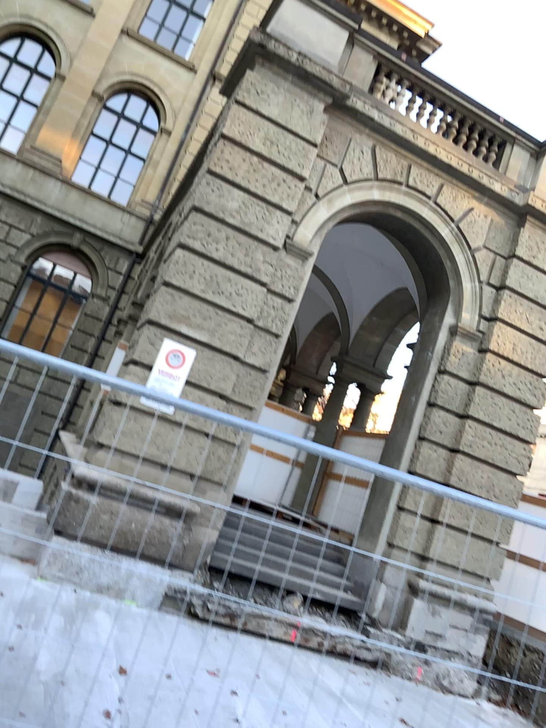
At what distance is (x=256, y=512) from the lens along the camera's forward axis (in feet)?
7.41

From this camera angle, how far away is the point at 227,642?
2191 millimetres

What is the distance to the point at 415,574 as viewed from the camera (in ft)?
7.48

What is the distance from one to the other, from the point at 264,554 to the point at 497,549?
0.92 m

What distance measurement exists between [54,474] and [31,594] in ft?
1.32

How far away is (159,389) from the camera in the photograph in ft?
7.44

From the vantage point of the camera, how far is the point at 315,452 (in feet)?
7.41

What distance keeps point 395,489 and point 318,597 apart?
49 centimetres

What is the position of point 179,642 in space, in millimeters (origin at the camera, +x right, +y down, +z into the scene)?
(-332, 1023, 2174)

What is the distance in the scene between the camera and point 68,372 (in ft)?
7.28

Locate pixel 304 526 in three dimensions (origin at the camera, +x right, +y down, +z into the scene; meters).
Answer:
(0.12, 0.64, 2.28)

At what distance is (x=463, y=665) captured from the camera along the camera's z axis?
2252 millimetres

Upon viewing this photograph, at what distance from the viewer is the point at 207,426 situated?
2.26 metres

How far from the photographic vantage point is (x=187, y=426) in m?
2.26

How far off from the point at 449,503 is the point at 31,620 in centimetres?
156

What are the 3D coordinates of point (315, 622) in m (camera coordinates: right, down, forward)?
(0.16, 0.96, 2.20)
